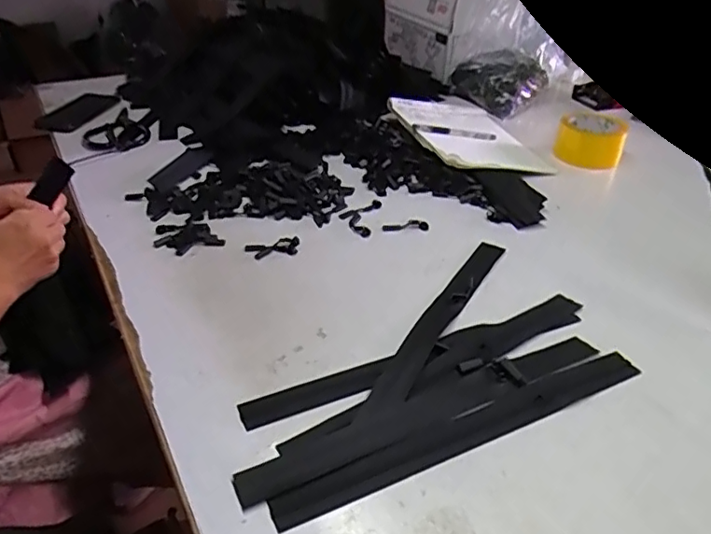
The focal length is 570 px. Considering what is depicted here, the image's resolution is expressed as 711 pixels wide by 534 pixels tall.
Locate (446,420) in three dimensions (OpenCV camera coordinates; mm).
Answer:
(76, 128, 478)

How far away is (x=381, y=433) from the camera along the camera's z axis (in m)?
0.46

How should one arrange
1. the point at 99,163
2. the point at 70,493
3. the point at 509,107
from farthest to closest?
the point at 509,107 → the point at 99,163 → the point at 70,493

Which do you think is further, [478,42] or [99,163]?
[478,42]

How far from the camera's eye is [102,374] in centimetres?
66.4

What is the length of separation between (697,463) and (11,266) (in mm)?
669

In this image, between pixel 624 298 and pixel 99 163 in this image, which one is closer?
pixel 624 298

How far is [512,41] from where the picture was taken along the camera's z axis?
42.54 inches

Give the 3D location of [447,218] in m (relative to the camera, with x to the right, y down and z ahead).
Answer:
(0.120, -0.063, 0.743)

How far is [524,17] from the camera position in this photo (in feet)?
3.58

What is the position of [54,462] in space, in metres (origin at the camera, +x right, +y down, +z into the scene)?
(-0.348, 0.226, 0.659)

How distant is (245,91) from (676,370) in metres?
0.75

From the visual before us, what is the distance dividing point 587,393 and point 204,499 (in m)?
0.33

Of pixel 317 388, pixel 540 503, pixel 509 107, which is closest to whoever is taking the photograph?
pixel 540 503

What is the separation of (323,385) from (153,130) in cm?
65.2

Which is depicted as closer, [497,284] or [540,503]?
[540,503]

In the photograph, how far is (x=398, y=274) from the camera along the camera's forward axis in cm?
63.9

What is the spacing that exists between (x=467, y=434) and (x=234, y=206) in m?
0.44

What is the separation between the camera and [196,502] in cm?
41.1

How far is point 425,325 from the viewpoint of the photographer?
0.57m

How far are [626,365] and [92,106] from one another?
0.94 metres

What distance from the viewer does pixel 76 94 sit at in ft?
3.36

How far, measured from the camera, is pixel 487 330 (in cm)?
56.4
